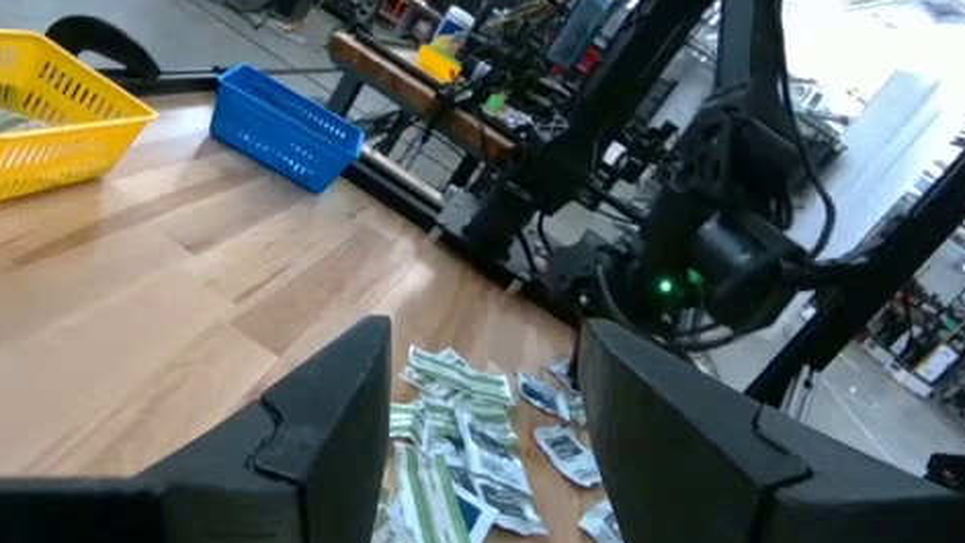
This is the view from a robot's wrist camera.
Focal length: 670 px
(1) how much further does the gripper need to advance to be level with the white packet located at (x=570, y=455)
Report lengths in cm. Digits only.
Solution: 31.5
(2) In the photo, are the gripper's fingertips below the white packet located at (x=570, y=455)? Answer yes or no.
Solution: no
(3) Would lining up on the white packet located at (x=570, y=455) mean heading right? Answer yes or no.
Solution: yes
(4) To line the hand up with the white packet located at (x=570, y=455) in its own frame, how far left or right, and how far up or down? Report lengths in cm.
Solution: right 9.7, down 26.6
